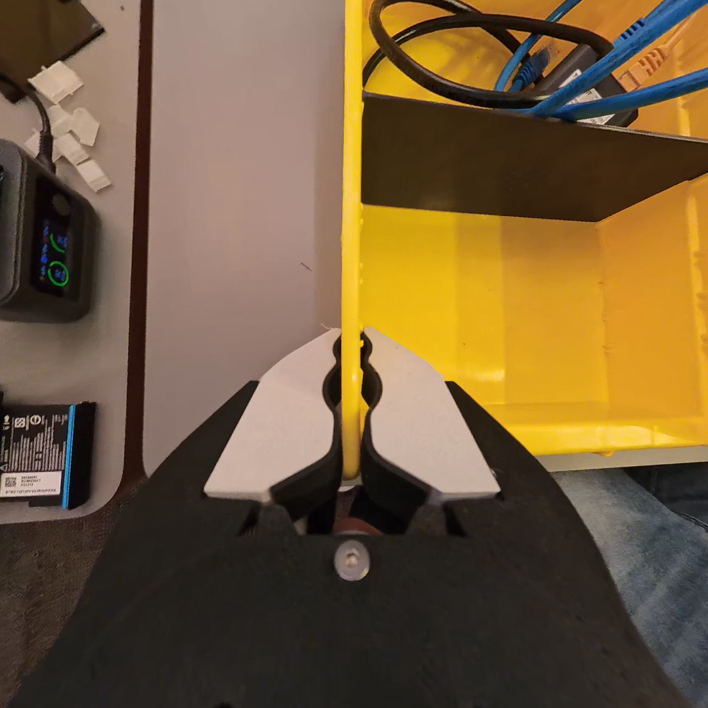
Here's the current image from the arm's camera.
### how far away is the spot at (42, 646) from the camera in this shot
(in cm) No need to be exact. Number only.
75

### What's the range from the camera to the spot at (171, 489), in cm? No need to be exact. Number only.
6

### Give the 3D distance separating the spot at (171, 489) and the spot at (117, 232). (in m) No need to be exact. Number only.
0.19

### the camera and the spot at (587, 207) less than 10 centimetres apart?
no

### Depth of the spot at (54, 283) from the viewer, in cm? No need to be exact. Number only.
15

